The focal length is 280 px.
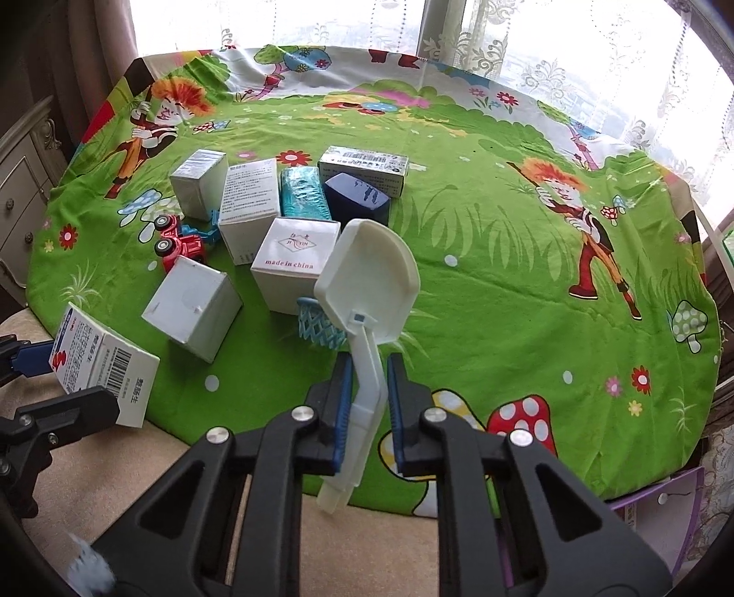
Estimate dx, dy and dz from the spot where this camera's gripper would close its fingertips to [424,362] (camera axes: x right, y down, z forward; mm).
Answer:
(29, 7, 27)

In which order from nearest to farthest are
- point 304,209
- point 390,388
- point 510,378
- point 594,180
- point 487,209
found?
point 390,388, point 510,378, point 304,209, point 487,209, point 594,180

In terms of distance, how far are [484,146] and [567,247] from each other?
0.18 metres

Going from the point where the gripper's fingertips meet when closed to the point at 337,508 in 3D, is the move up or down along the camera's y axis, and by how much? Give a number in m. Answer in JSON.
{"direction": "down", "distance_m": 0.063}

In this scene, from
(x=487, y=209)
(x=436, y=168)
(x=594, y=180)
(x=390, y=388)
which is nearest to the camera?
(x=390, y=388)

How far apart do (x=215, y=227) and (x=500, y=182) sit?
0.28 meters

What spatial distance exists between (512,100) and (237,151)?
488mm

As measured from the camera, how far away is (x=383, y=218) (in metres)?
0.20

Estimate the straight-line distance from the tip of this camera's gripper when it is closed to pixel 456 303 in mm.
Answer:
79

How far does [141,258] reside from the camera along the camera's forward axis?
0.570ft

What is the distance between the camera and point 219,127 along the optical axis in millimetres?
308

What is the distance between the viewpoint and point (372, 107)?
36.6cm

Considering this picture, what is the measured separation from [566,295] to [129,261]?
365mm

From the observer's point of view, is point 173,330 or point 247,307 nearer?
point 173,330

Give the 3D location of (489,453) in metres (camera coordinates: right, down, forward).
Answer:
(0.033, 0.047, 0.064)

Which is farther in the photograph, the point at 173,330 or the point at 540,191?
the point at 540,191

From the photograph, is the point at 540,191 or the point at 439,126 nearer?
the point at 540,191

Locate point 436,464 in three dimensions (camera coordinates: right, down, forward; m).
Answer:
(0.018, 0.049, 0.065)

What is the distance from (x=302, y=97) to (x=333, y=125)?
143 mm

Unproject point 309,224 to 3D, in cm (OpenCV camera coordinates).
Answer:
(-3.4, -3.4, 15.1)

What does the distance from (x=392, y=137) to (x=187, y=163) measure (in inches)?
9.08

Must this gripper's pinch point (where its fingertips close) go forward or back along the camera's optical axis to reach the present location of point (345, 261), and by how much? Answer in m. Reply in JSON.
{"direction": "back", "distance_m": 0.024}

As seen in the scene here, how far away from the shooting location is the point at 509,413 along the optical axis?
0.461 feet

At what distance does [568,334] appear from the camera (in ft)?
0.57

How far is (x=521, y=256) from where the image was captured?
0.697ft

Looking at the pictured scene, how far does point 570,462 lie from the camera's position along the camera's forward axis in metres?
0.12

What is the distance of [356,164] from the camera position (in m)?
0.21
